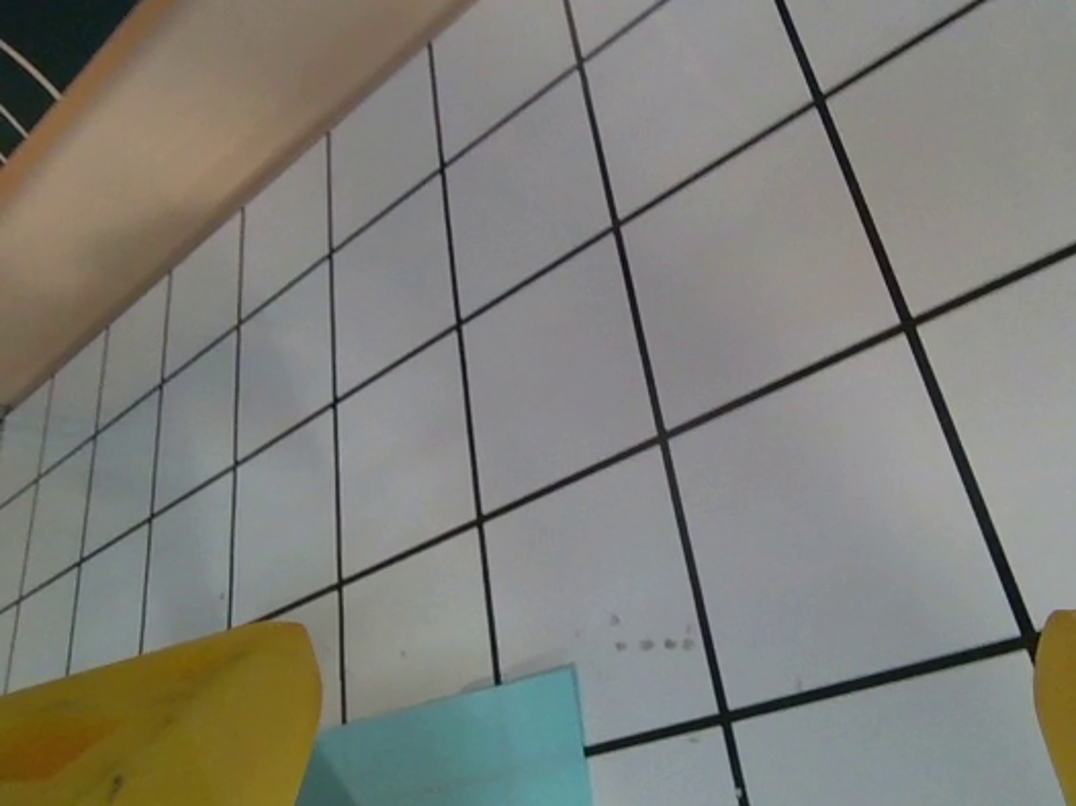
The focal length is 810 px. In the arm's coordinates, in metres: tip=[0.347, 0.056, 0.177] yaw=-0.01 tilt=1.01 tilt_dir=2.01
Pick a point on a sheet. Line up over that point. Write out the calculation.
Sheet: at (449, 764)
Going straight down, the gripper lands at: (1021, 680)
Error right in the image ≈ -0.226 m
Error up in the image ≈ -0.025 m
Image right, in the arm's axes = (cos(yaw), sin(yaw)) = (cos(-0.01), sin(-0.01)) = (1.000, -0.010)
Image up, in the arm's axes = (-sin(yaw), cos(yaw)) = (0.010, 1.000)
Move = error right × image right + error up × image up = -0.226 × (1.000, -0.010) + (-0.025) × (0.010, 1.000) = (-0.226, -0.023) m
New position = tip + move = (0.347, 0.056) + (-0.226, -0.023) = (0.121, 0.033) m
Length of the move = √((-0.226)² + (-0.023)²) = 0.227 m
Lined up already (within 0.02 m)? 0.227 ≥ 0.02, so no
